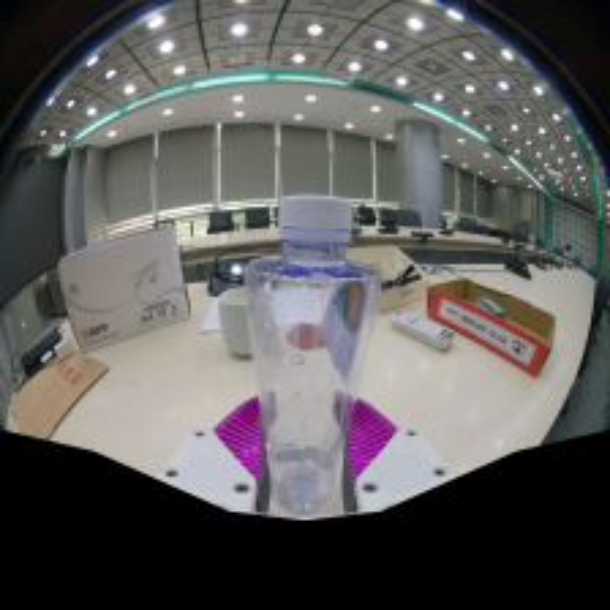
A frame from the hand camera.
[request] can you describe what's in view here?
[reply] a clear plastic bottle with a pale cap is right in front of the camera, between magenta gripper fingers. behind it is a light table with a cup, some boxes, a brown packet and a white power strip-like object. the room looks like a big meeting room with dark chairs, grey blinds and lots of ceiling lights.
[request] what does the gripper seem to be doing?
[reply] it seems to be grasping or holding a clear plastic bottle over the table.
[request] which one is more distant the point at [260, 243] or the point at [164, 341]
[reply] the point at [260, 243]
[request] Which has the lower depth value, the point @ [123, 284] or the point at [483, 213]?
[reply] the point @ [123, 284]
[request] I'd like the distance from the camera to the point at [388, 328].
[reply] 47.7 cm
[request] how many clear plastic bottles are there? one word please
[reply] one
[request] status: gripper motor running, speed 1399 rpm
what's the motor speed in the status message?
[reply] 1399 rpm
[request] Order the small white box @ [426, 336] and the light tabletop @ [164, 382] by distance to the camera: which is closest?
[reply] the light tabletop
